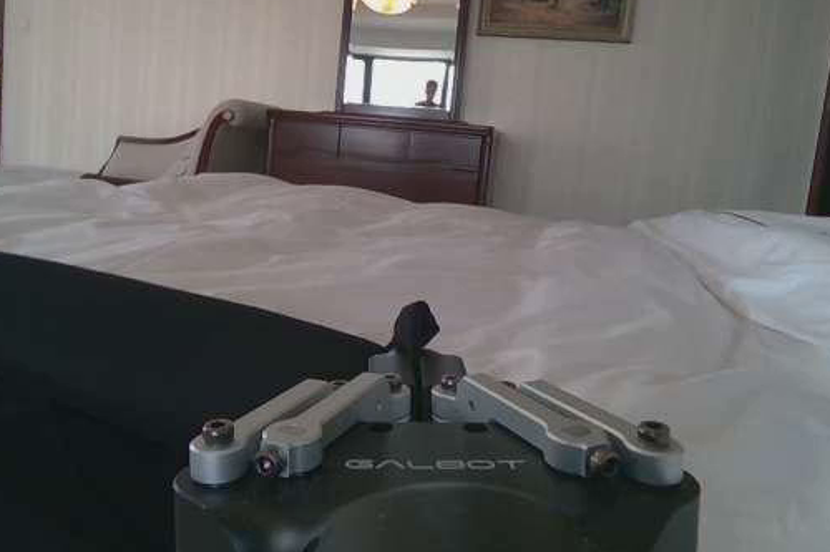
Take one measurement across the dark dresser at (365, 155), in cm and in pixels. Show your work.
Real size ≈ 111.7 cm
Endpoints: (270, 149), (490, 165)
Size in the image = √((490 − 270)² + (165 − 149)²) = 221 px
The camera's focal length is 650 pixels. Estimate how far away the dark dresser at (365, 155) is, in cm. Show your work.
Depth = focal length × real size / size in the image = 650 × 111.7 / 221 = 328.5 cm
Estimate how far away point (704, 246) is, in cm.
110.9
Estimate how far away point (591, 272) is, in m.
0.802
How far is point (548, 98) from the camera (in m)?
3.448
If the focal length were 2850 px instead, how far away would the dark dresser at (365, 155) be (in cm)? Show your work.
Depth = focal length × real size / size in the image = 2850 × 111.7 / 221 = 1440.5 cm
